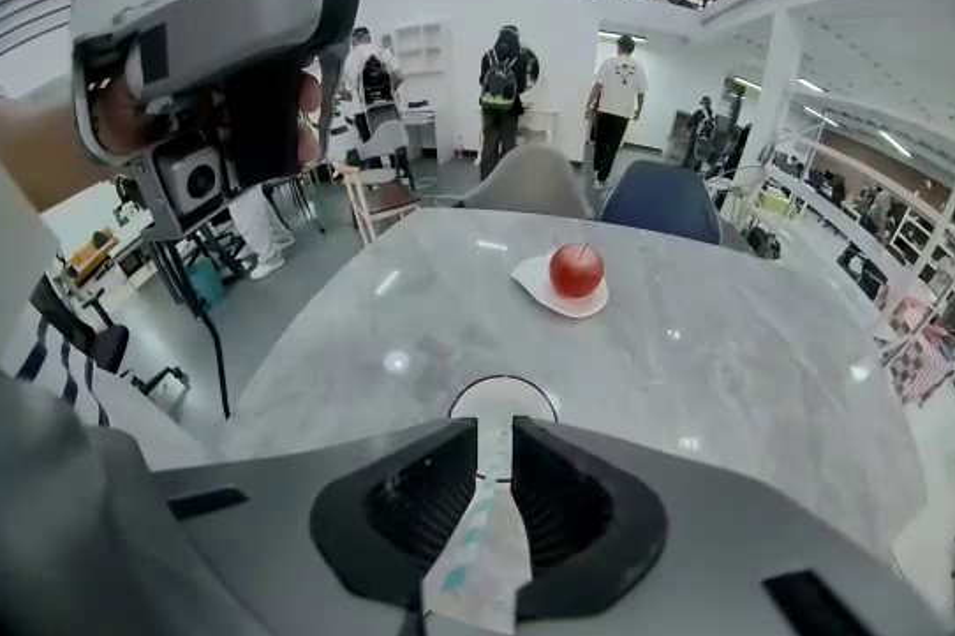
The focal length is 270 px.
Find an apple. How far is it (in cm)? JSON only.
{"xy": [577, 265], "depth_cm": 36.2}
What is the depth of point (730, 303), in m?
0.39
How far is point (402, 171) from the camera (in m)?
1.78
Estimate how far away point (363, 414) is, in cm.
26.1
